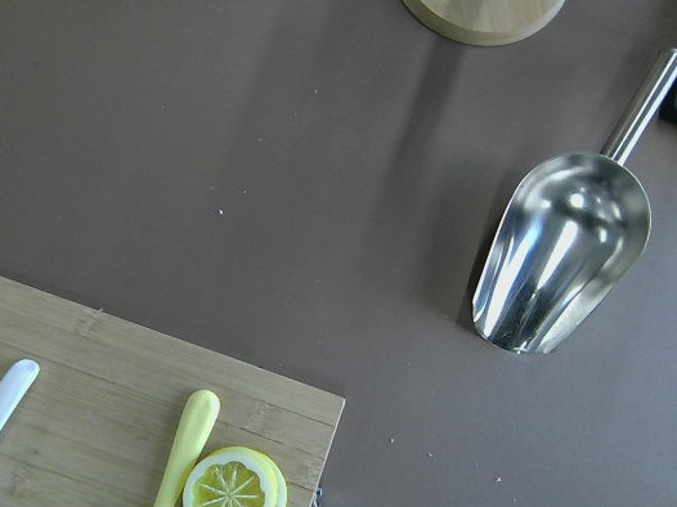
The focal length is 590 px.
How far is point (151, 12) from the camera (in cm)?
45.8
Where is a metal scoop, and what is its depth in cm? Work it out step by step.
Pixel: (573, 229)
Edges: (544, 162), (644, 247)
Apparent size = sqrt((644 - 544)^2 + (247 - 162)^2) = 131 px
True size ≈ 9.1 cm
Depth = focal length * true size / apparent size = 590 * 9.1 / 131 = 41.0 cm
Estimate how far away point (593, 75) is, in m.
0.47
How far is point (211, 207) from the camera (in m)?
0.44
